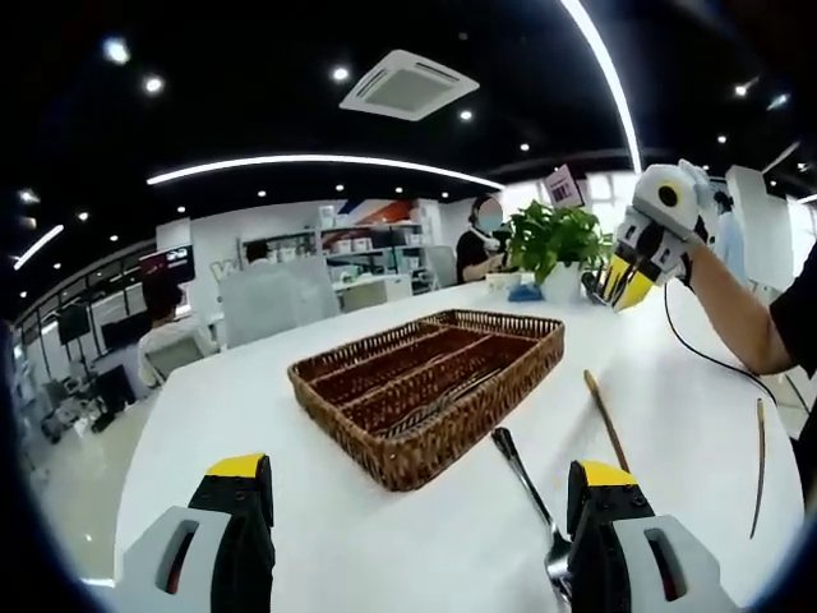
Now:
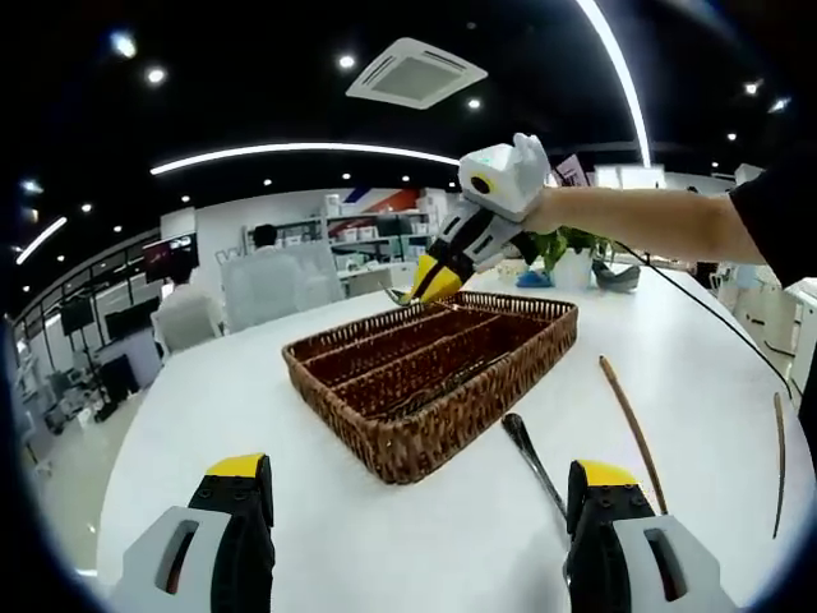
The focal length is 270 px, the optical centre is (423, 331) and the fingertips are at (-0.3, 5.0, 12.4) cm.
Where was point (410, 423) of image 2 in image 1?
[411, 439]
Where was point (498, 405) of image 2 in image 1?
[488, 420]
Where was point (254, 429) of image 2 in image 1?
[260, 441]
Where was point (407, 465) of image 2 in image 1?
[409, 475]
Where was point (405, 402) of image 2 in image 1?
[404, 419]
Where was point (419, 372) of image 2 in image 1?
[416, 390]
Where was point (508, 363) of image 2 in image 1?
[496, 382]
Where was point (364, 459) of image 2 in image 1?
[370, 470]
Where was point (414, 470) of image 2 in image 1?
[415, 479]
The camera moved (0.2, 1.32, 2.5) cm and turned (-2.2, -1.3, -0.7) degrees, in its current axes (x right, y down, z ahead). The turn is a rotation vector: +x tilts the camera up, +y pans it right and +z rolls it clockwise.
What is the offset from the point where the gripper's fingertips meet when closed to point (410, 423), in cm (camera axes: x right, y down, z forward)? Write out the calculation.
Match in image 1: (411, 439)
Lens distortion: small
Without the rotation = (411, 439) rotated by (2.2, 1.3, 0.7) degrees = (416, 427)
Shift in x = 416 - 410 = 6 px, too small to triangulate
Estimated depth: about 15.1 cm
Right of the camera: about -0.8 cm
Down from the camera: about 5.3 cm
From the fingertips = (right, down, depth) - fingertips = (-0.8, 5.3, 15.1) - (-0.3, 5.0, 12.4) = (-0.5, 0.3, 2.7) cm
Would the fingertips close on that exact spot? no
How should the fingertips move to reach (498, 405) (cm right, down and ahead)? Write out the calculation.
Match in image 1: (488, 420)
Lens distortion: small
Without the rotation = (488, 420) rotated by (2.2, 1.3, 0.7) degrees = (493, 410)
Shift in x = 493 - 498 = -5 px, too small to triangulate
Estimated depth: about 21.6 cm
Right of the camera: about 6.3 cm
Down from the camera: about 6.2 cm
From the fingertips = (right, down, depth) - fingertips = (6.3, 6.2, 21.6) - (-0.3, 5.0, 12.4) = (6.6, 1.2, 9.2) cm
Would the fingertips close on that exact spot? no
